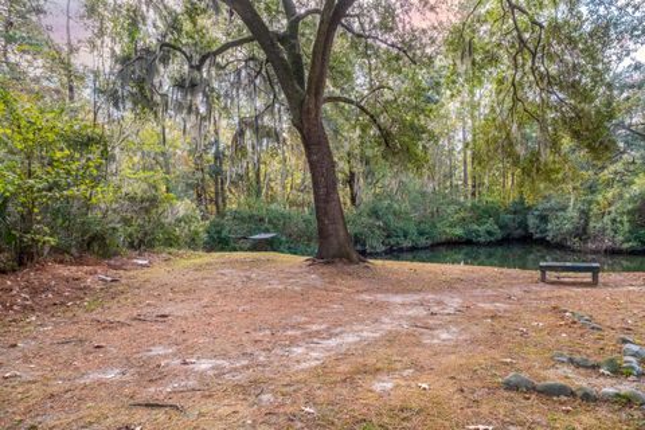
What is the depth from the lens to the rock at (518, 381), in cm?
233.4
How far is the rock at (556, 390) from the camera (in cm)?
226.9
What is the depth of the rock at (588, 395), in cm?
220.6
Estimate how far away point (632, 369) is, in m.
2.598
